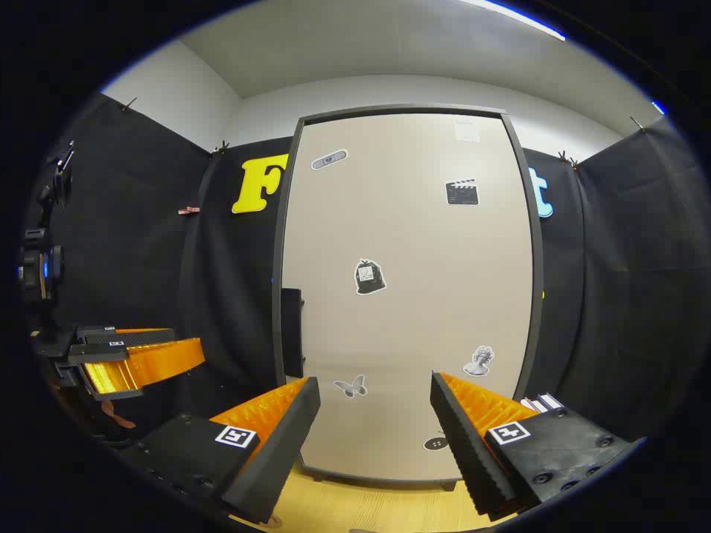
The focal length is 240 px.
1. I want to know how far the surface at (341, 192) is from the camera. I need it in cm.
Its depth is about 33.4 centimeters.
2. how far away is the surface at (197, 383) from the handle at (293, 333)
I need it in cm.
My estimate is 96.0 centimeters.
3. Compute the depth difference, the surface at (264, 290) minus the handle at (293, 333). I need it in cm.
The gap is 52.8 centimeters.
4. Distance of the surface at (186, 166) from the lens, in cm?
That's 87.7 centimeters.
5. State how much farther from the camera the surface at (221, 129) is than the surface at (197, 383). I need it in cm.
About 32.9 centimeters further away.
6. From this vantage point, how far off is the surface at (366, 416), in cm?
Estimated at 29.1 centimeters.
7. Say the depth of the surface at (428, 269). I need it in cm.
It's roughly 29.0 centimeters from the lens.
